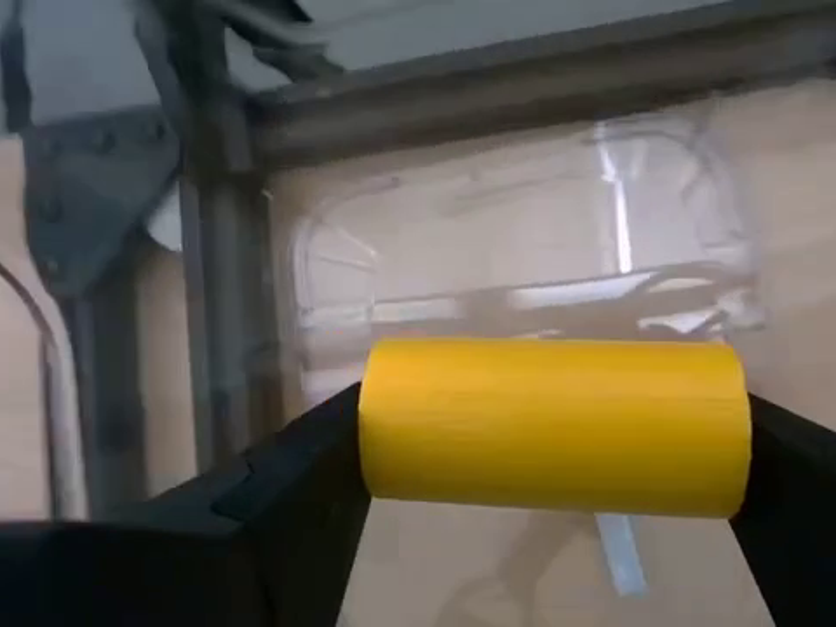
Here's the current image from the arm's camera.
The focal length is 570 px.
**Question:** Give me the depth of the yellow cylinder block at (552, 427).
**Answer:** 8.5cm

